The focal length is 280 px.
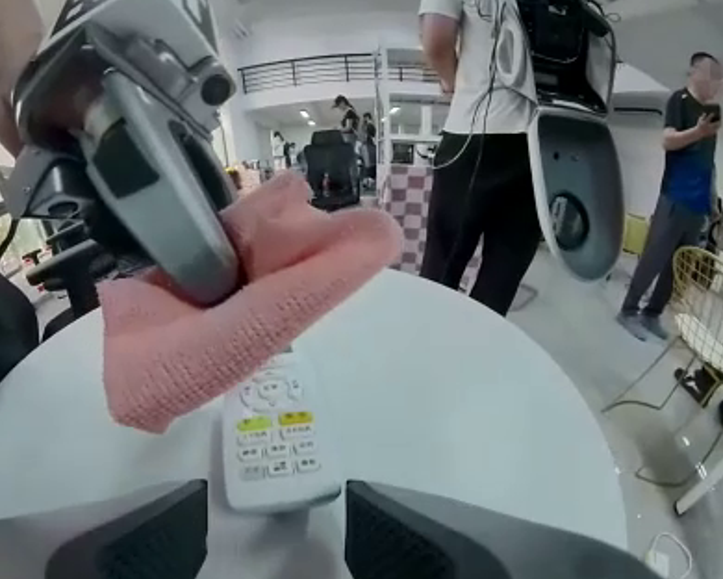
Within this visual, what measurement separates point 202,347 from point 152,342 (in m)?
0.022

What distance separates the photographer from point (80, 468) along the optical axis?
8.5 centimetres

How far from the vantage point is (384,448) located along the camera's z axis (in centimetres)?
13.7

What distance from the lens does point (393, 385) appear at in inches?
7.16

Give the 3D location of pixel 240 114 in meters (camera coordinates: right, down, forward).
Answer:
(-1.932, -3.220, 4.434)

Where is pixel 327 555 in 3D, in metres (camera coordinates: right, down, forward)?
(-0.007, 0.107, 0.083)

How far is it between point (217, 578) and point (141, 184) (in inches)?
6.62

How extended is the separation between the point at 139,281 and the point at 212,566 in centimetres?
13.1

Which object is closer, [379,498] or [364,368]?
[379,498]

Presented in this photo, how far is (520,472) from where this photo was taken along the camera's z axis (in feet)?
0.416

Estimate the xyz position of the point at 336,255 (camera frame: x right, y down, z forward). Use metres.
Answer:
(-0.010, -0.014, 0.116)

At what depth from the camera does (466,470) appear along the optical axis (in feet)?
0.419

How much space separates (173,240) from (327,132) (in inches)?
137.27

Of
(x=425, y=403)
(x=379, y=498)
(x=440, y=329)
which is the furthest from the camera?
(x=440, y=329)

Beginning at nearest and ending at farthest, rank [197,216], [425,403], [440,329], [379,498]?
[379,498], [197,216], [425,403], [440,329]

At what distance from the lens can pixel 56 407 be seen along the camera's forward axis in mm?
116

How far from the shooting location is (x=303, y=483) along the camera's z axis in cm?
9.5

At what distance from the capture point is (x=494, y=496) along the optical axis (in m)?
0.114

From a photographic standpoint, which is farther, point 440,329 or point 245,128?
point 245,128

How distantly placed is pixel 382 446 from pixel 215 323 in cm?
10.8

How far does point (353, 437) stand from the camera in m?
0.142

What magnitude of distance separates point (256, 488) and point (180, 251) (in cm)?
10.5

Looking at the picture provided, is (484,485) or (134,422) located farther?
(484,485)
